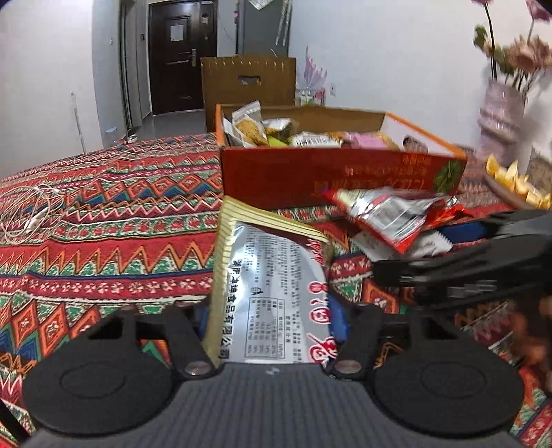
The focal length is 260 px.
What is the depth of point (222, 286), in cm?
13.6
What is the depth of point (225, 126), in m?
0.286
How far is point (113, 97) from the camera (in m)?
2.167
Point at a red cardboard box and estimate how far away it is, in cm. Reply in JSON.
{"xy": [267, 177], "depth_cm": 23.2}
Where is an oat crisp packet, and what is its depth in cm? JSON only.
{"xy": [269, 312], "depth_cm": 12.5}
